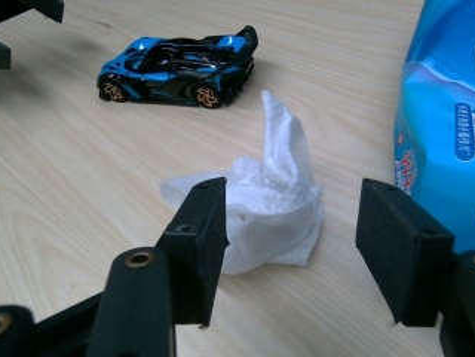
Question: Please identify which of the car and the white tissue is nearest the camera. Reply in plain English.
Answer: Going with the white tissue.

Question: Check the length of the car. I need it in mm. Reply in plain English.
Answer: I'd put the car at 135 millimetres.

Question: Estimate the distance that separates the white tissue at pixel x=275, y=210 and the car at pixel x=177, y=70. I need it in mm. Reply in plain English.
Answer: Best guess: 174 millimetres.

